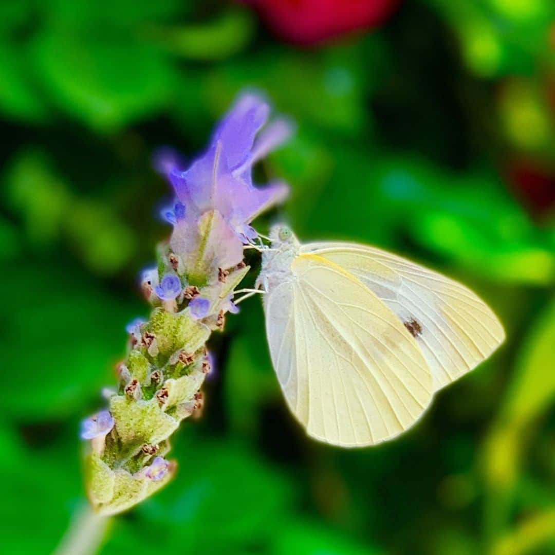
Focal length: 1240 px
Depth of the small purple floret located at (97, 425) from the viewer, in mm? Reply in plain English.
From the lens, the small purple floret located at (97, 425) is about 131mm away.

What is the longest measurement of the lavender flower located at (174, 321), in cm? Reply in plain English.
At its longest, the lavender flower located at (174, 321) measures roughly 4.8cm.

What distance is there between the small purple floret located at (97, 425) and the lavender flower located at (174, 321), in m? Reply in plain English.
The distance from the small purple floret located at (97, 425) to the lavender flower located at (174, 321) is 0.014m.

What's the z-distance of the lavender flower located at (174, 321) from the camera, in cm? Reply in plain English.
Relative to the camera, the lavender flower located at (174, 321) sits at a depth of 13.2cm.

